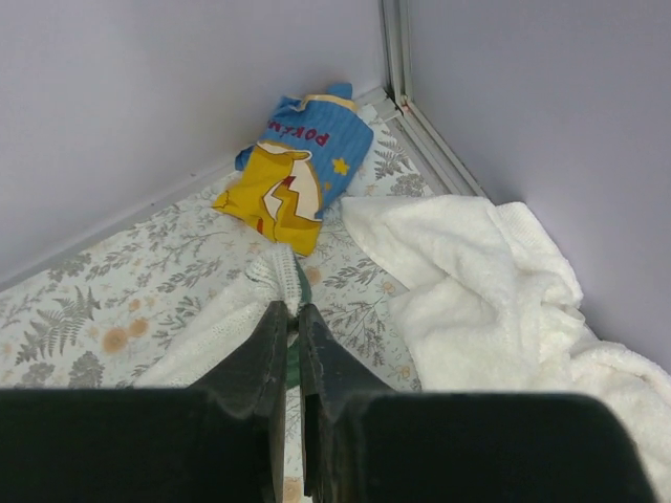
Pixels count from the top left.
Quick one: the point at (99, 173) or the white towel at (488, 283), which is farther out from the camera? It would be the point at (99, 173).
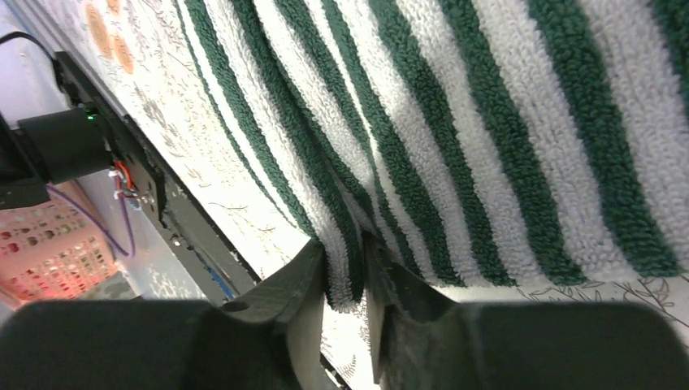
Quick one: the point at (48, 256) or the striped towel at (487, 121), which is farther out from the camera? It would be the point at (48, 256).
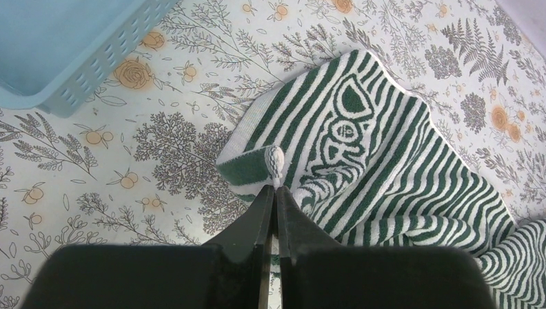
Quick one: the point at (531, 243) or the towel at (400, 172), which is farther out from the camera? It would be the point at (531, 243).
